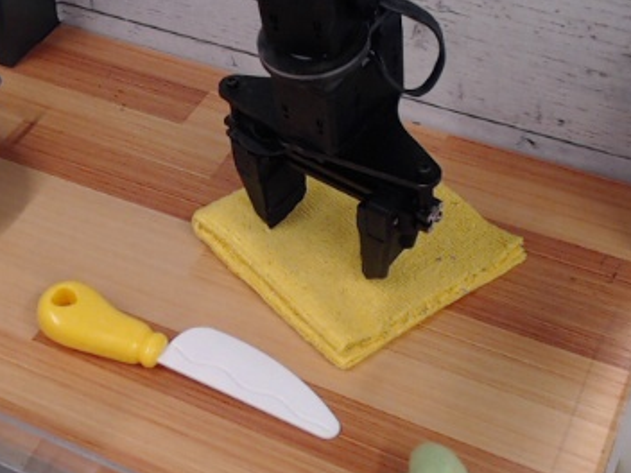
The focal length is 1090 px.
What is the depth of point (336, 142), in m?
0.404
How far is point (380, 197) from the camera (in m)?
0.410
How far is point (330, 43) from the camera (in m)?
0.369
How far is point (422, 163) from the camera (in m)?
0.397
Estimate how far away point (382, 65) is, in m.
0.404
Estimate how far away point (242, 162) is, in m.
0.453
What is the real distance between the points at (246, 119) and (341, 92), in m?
0.064
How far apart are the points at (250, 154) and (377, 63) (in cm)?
7.0
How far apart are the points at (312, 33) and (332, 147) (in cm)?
5.2
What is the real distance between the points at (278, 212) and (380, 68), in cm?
9.3
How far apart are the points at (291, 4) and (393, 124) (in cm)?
7.4
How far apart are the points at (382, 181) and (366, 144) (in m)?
0.015
